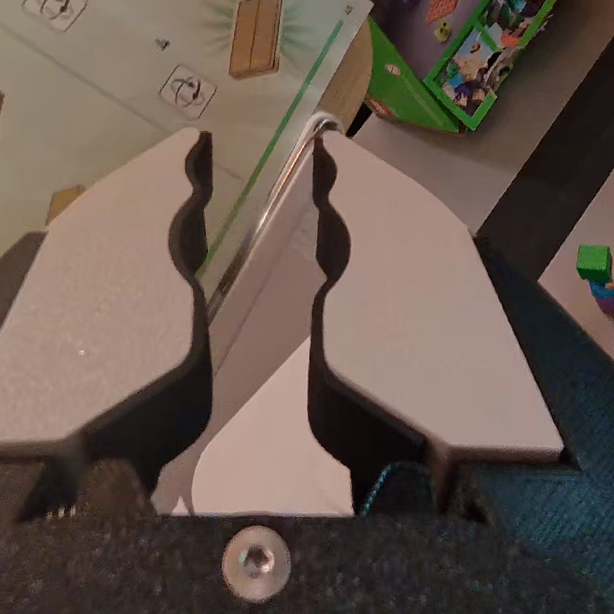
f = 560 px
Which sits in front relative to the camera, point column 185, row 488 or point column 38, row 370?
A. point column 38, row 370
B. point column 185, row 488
A
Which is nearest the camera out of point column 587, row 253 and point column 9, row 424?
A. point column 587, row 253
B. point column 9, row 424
B
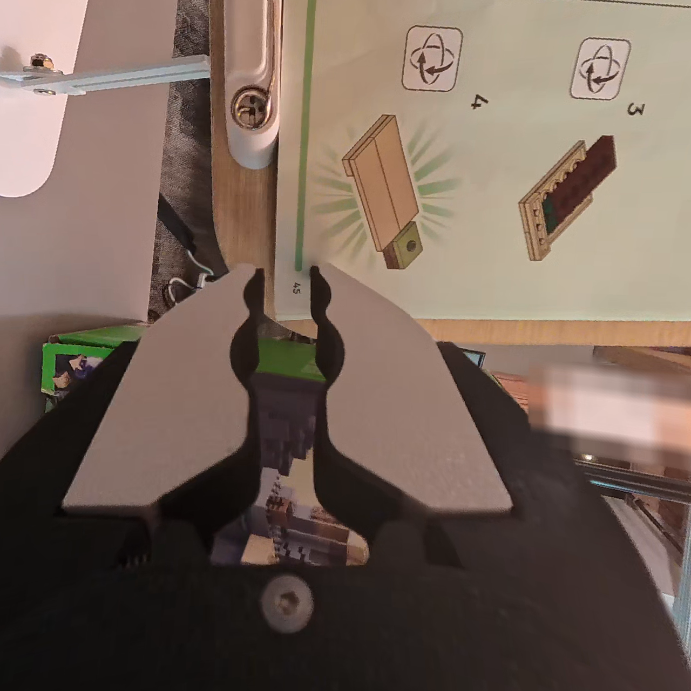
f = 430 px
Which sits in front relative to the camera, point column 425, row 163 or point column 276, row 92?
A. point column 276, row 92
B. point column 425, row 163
A
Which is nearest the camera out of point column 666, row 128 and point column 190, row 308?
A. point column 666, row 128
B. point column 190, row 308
B
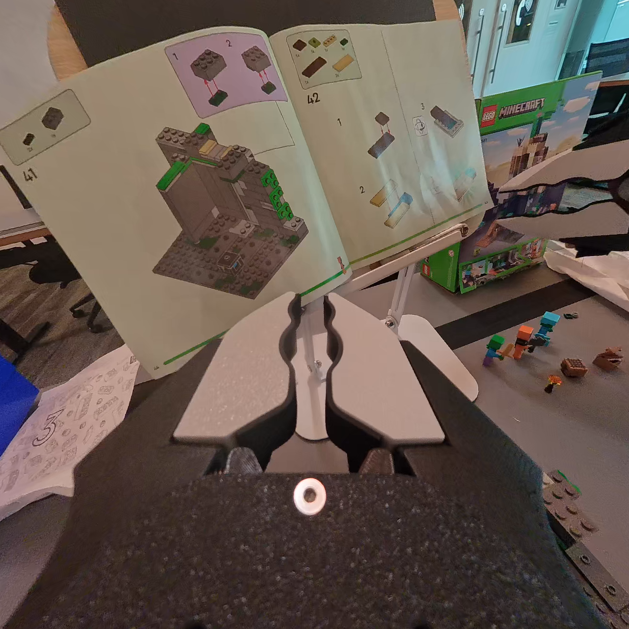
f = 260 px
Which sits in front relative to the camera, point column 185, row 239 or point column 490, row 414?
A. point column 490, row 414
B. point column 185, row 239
B
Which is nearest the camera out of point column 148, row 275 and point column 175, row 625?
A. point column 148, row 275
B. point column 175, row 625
B
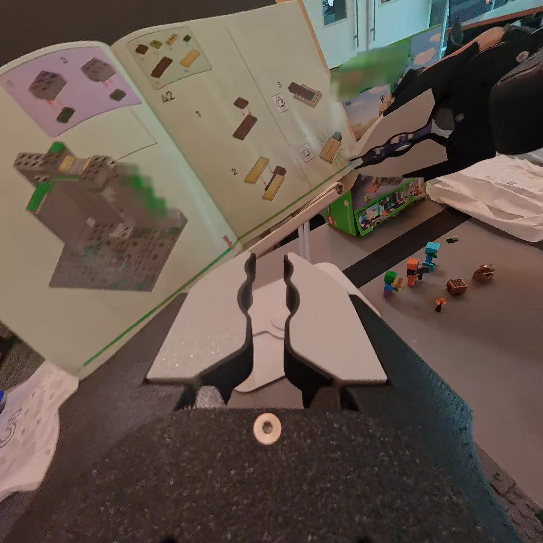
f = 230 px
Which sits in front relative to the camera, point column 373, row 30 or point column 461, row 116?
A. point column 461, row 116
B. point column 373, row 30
A
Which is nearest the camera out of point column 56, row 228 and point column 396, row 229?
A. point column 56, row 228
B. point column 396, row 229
A
